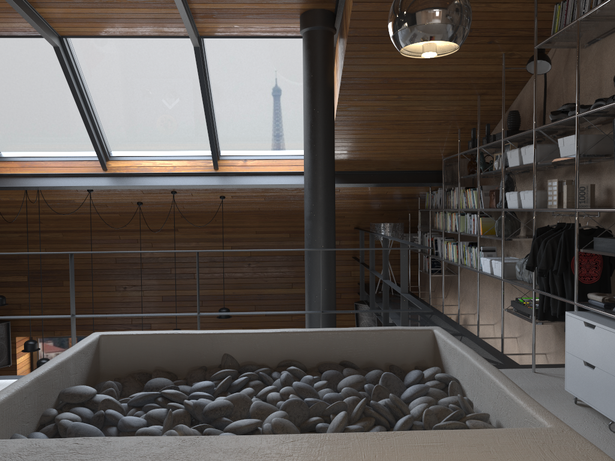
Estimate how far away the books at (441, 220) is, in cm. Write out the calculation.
Edge pixels: (440, 211), (440, 230)
Actual span ≈ 22.9 cm
Span in the image = 230 - 211 = 19 px
Focal length ≈ 530 px
Depth = focal length * actual span / span in the image = 530 * 22.9 / 19 = 638.8 cm
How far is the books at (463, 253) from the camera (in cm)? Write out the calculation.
Edge pixels: (465, 241), (462, 264)
Actual span ≈ 24.7 cm
Span in the image = sqrt((465 - 462)^2 + (264 - 241)^2) = 23 px
Depth = focal length * actual span / span in the image = 530 * 24.7 / 23 = 569.2 cm
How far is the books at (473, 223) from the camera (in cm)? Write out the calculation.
Edge pixels: (472, 213), (471, 234)
Actual span ≈ 20.9 cm
Span in the image = sqrt((472 - 471)^2 + (234 - 213)^2) = 21 px
Depth = focal length * actual span / span in the image = 530 * 20.9 / 21 = 527.5 cm
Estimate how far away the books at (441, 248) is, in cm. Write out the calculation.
Edge pixels: (440, 237), (440, 257)
Actual span ≈ 25.0 cm
Span in the image = 257 - 237 = 20 px
Depth = focal length * actual span / span in the image = 530 * 25.0 / 20 = 662.5 cm
